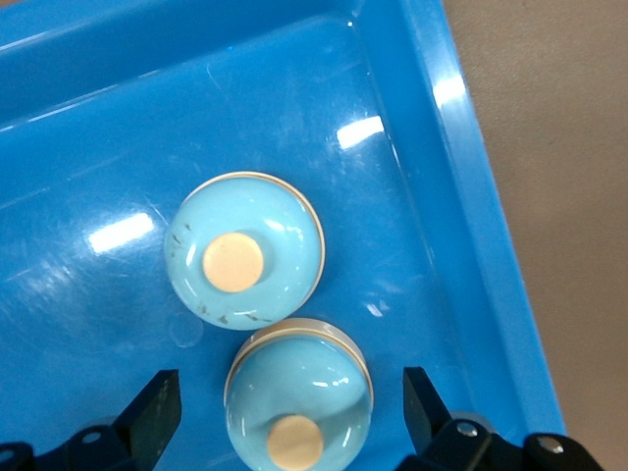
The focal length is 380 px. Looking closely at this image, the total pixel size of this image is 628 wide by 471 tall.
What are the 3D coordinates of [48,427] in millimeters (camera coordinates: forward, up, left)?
(173, -87, 123)

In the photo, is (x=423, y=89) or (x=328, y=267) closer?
(x=423, y=89)

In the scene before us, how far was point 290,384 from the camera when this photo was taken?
0.452ft

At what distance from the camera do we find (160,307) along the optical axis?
6.65 inches

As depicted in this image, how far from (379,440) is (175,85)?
0.183m

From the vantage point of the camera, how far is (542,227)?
6.71 inches

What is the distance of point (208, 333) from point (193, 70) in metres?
0.114

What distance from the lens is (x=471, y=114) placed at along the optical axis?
0.134m

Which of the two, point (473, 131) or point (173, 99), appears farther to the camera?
point (173, 99)

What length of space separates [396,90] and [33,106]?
0.148 meters

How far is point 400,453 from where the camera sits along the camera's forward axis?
17.7cm

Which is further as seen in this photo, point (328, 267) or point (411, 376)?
point (328, 267)

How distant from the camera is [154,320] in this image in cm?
16.9

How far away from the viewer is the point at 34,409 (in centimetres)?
17.2

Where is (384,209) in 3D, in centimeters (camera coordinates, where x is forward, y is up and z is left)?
(16.6, 1.2, -3.0)

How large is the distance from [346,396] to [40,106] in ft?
0.556

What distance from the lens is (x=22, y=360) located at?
170 mm

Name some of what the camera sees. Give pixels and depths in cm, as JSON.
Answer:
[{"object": "bell", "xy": [299, 397], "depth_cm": 13.6}]
